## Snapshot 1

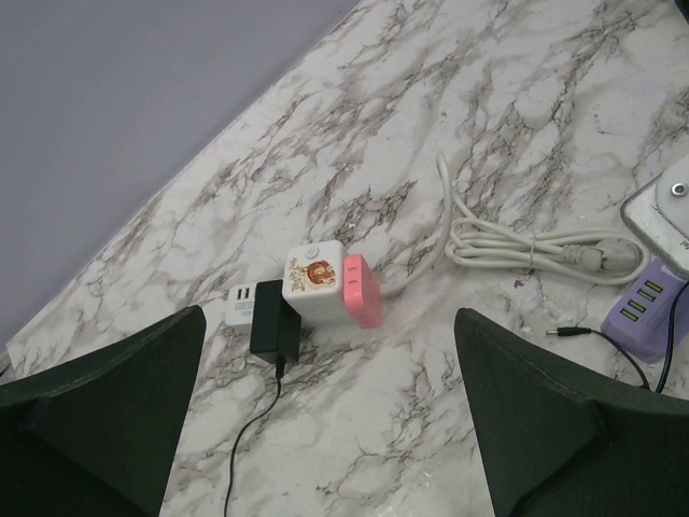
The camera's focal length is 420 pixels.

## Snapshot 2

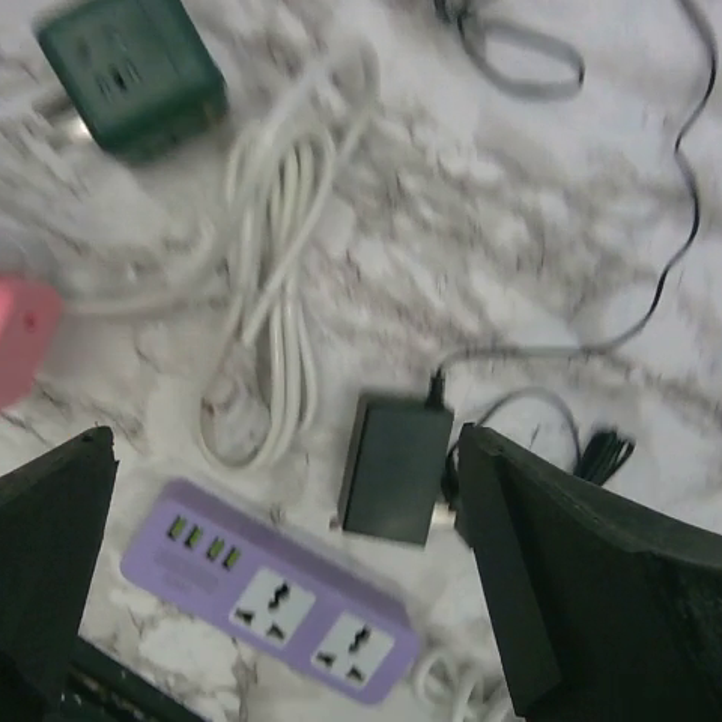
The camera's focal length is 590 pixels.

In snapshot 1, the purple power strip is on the right.
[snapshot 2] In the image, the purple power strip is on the left.
